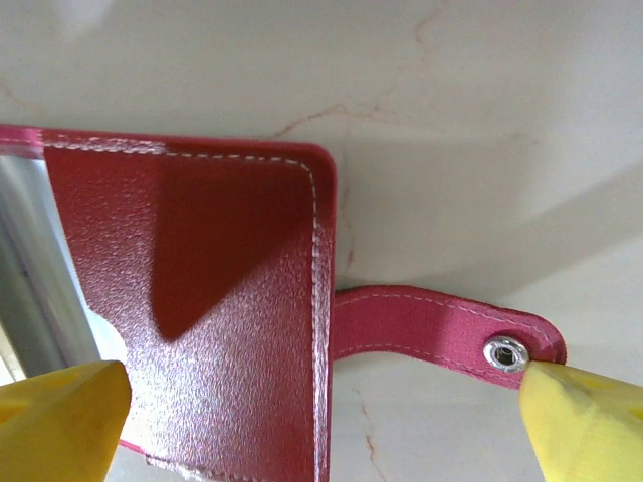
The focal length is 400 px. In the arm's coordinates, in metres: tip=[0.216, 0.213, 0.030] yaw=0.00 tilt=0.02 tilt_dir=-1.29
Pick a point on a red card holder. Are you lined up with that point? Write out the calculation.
Red card holder: at (202, 238)
Where the gripper would land: (325, 358)
Error right in the picture ≈ -0.028 m
Error up in the picture ≈ 0.033 m
Picture right, in the arm's axes = (cos(yaw), sin(yaw)) = (cos(0.00), sin(0.00)) = (1.000, 0.000)
Picture up, in the arm's axes = (-sin(yaw), cos(yaw)) = (0.000, 1.000)
Move = error right · picture right + error up · picture up = -0.028 · (1.000, 0.000) + 0.033 · (0.000, 1.000) = (-0.028, 0.033) m
Goal = tip + move = (0.216, 0.213) + (-0.028, 0.033) = (0.188, 0.246) m
Distance to move = √((-0.028)² + 0.033²) = 0.043 m
Lined up (within 0.02 m)? 0.043 ≥ 0.02, so no
